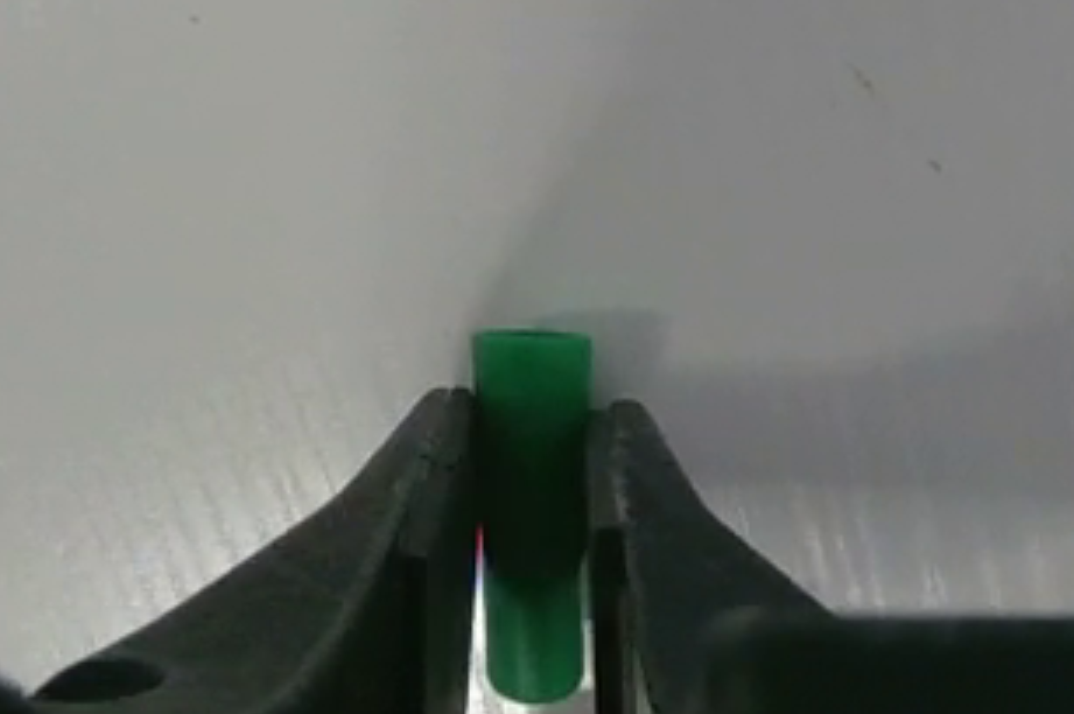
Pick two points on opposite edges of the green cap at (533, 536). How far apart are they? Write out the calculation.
Actual size ≈ 4.0 cm
Opposite edges: (533, 330), (533, 701)
Size in the image = 701 − 330 = 371 px
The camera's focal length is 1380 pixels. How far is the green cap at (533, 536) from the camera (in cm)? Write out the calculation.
Distance = focal length × actual size / size in the image = 1380 × 4.0 / 371 = 14.9 cm
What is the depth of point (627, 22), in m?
0.138
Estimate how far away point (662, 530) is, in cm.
10.2
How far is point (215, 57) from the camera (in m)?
0.144
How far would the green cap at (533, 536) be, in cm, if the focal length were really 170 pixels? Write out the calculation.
Distance = focal length × actual size / size in the image = 170 × 4.0 / 371 = 1.8 cm
